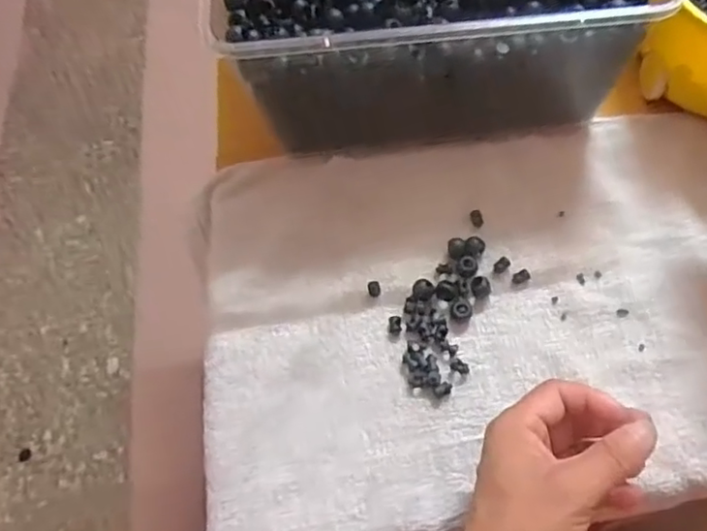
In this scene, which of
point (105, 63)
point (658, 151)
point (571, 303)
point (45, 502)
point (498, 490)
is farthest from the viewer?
point (105, 63)

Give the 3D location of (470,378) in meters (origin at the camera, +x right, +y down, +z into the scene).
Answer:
(0.080, 0.075, 0.402)

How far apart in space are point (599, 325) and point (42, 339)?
0.872m

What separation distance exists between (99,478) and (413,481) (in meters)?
0.669

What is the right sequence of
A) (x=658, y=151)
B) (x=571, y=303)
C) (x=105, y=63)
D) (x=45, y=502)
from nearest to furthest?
1. (x=571, y=303)
2. (x=658, y=151)
3. (x=45, y=502)
4. (x=105, y=63)

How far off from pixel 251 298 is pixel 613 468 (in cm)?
26.1

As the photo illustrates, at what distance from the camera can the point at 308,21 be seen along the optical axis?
0.415 m

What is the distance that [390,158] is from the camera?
0.496m

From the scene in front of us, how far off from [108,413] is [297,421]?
0.635 meters

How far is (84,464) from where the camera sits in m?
0.919

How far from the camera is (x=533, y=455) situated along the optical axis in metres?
0.312

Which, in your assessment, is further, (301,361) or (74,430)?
(74,430)

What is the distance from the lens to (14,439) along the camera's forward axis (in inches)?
37.03

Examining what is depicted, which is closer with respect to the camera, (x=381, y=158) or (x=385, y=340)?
(x=385, y=340)

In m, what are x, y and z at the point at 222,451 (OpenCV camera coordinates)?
(-0.078, 0.115, 0.403)

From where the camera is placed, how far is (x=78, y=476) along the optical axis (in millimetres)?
912

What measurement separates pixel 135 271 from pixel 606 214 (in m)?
0.815

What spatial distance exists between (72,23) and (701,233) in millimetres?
1306

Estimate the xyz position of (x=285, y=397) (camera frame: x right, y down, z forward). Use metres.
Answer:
(-0.041, 0.085, 0.412)

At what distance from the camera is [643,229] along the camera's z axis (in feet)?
1.422

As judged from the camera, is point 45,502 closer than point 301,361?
No

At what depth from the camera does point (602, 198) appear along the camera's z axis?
449 mm

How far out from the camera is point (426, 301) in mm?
425
